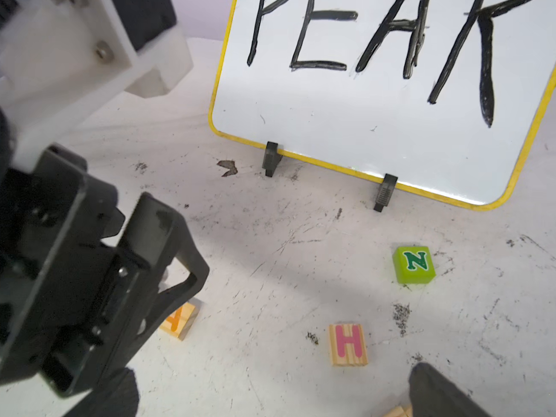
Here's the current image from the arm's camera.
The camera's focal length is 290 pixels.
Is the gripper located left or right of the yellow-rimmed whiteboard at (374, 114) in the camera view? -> Left.
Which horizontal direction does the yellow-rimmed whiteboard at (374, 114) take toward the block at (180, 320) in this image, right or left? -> Left.
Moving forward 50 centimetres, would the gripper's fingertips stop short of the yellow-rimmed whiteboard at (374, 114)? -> No.
